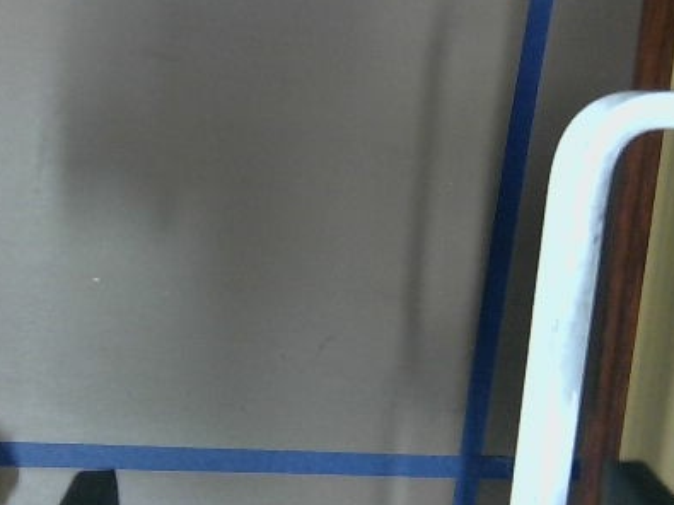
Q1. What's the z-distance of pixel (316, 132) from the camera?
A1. roughly 30.2 cm

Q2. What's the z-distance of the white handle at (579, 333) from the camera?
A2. roughly 17.6 cm

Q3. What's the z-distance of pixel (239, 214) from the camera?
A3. roughly 30.2 cm

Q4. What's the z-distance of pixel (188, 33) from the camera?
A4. roughly 28.3 cm

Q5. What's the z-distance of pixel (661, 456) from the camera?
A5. roughly 19.5 cm

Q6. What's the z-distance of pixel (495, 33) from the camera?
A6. roughly 31.1 cm

